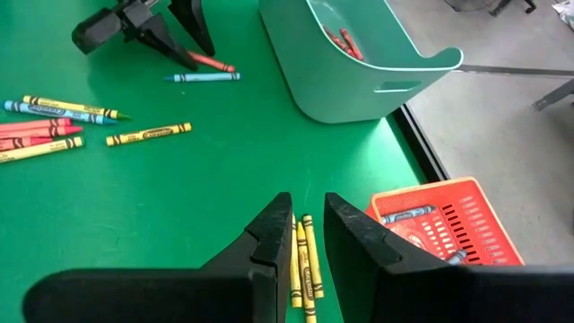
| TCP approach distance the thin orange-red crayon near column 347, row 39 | 40.8 cm. |
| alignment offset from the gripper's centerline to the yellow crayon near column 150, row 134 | 14.4 cm to the left, 2.3 cm down. |
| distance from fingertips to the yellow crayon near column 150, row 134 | 23.3 cm. |
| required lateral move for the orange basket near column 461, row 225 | Right. |
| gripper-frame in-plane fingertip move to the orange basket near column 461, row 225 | 19.6 cm to the right, 13.6 cm down. |
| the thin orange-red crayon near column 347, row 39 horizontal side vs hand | Right. |
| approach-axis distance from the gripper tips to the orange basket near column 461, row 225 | 19.4 cm. |
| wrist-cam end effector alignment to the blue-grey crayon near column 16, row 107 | 25.1 cm to the left, 0.8 cm up. |
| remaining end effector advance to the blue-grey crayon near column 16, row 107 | 16.2 cm. |
